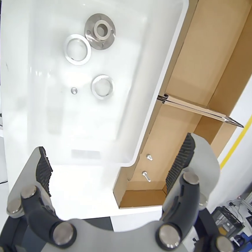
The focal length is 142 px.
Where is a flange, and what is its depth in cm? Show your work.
Location: (100, 30)
Edges: (87, 39), (113, 24)
Apparent size = sqrt((113 - 87)**2 + (39 - 24)**2) = 30 px
Real size ~ 5.4 cm
Distance = focal length * real size / apparent size = 142 * 5.4 / 30 = 25.6 cm
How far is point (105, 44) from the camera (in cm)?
25.9
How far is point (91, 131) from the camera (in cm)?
33.9
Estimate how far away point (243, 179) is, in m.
2.211
